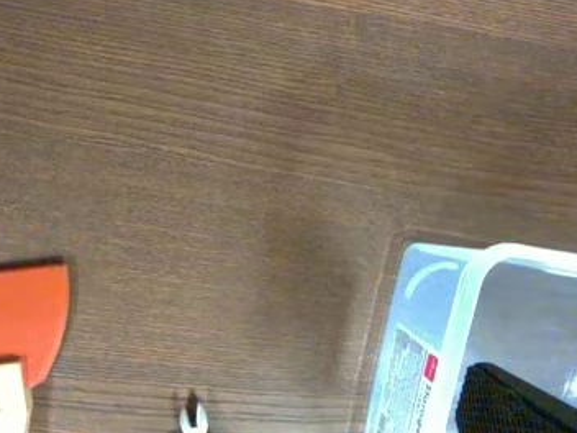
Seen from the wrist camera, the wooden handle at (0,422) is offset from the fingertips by 12.3 cm to the left.
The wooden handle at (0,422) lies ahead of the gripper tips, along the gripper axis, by 15.2 cm.
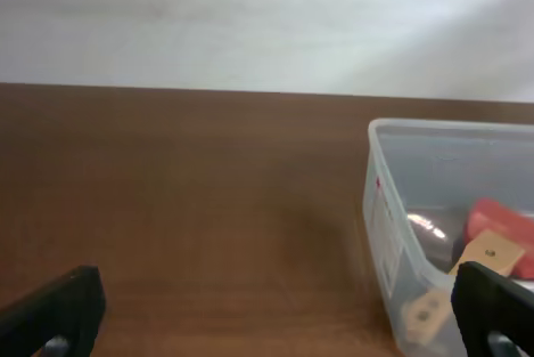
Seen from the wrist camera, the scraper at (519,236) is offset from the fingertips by 21.1 cm to the right.
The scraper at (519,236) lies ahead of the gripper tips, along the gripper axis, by 18.8 cm.
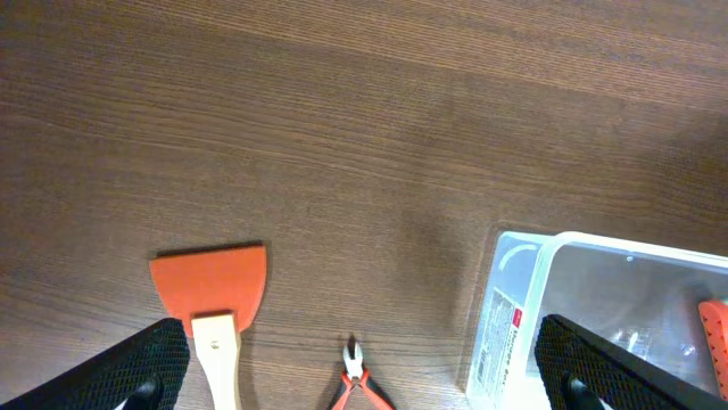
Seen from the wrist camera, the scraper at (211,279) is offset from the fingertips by 13.2 cm to the left.
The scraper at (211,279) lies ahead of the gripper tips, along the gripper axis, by 18.5 cm.
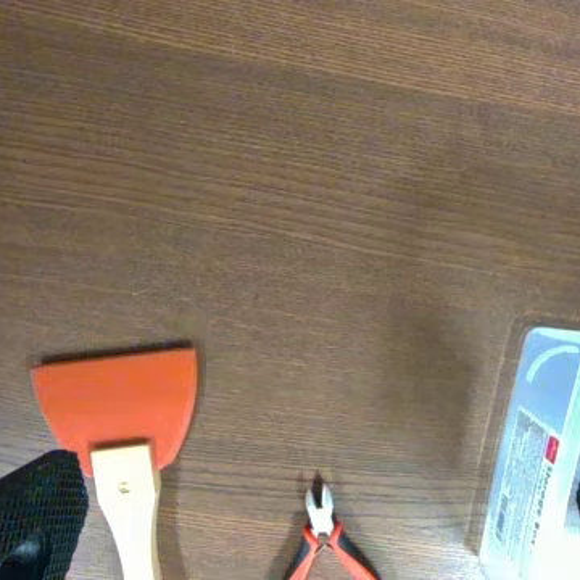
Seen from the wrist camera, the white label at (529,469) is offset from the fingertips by 10.4 cm to the right.
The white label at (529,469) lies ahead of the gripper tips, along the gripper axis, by 13.8 cm.
